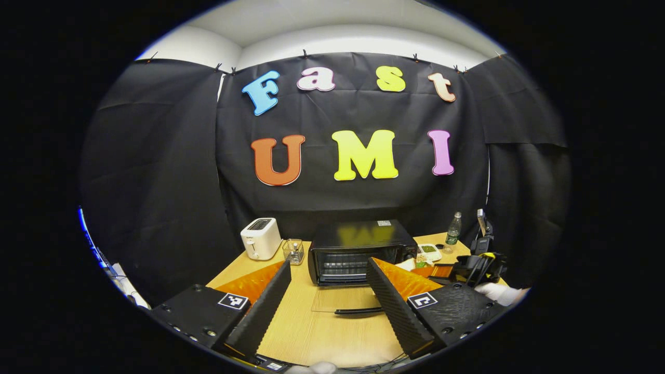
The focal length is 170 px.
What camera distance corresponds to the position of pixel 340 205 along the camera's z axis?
85.4 cm

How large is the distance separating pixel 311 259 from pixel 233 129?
922mm

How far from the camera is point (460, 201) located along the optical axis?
817 mm

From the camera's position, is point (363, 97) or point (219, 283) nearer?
point (219, 283)

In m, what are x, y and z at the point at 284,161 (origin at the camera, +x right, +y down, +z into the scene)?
(-0.248, -0.183, 0.861)

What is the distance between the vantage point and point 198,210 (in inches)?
26.81

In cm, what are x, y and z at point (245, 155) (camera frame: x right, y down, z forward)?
(-49.1, -23.3, 85.2)

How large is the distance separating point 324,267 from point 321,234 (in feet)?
0.501

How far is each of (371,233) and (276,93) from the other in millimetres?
1001

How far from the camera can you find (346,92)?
0.787 m

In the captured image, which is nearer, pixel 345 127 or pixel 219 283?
pixel 219 283

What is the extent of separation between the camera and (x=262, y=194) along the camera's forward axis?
2.865 feet

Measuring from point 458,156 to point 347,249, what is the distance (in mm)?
914

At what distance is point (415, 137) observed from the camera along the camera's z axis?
2.628 feet

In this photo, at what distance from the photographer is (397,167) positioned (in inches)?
32.92

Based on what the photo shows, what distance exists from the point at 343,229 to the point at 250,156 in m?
0.702

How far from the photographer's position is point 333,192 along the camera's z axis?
2.809 ft

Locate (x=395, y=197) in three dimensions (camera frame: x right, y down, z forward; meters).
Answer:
(0.342, 0.040, 0.834)

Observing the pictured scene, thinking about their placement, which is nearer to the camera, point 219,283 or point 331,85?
point 219,283

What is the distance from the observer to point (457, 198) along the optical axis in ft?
2.677

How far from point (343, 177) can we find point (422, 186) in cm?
44.0
